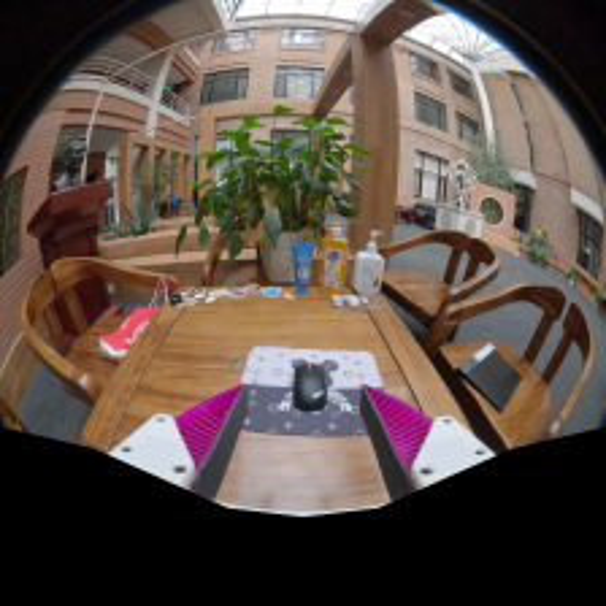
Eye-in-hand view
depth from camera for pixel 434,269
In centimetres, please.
about 286.8 centimetres
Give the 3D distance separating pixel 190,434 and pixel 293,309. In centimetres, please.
about 55.4 centimetres
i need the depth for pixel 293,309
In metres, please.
about 0.642 metres
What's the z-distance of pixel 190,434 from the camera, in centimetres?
about 9.0 centimetres
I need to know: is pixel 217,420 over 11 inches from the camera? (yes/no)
no
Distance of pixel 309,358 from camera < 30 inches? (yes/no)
yes
